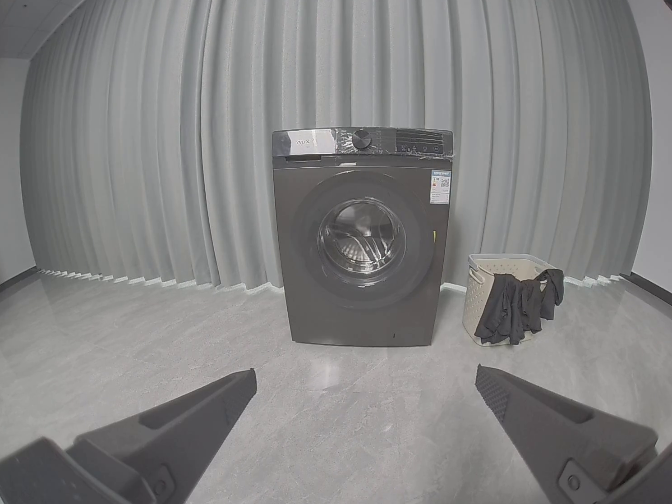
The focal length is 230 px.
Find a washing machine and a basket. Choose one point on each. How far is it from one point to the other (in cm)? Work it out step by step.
Washing machine: at (362, 198), depth ≈ 73.9 cm
Basket: at (525, 268), depth ≈ 103.3 cm
Offset across the image ≈ 85.6 cm
Depth offset = 103.3 − 73.9 = 29.4 cm
Distance = √(offset across the image² + depth offset²) = √(85.6² + 29.4²) = 90.5 cm
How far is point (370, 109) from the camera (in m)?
1.097
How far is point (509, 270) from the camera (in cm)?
105.2
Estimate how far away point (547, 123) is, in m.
1.127
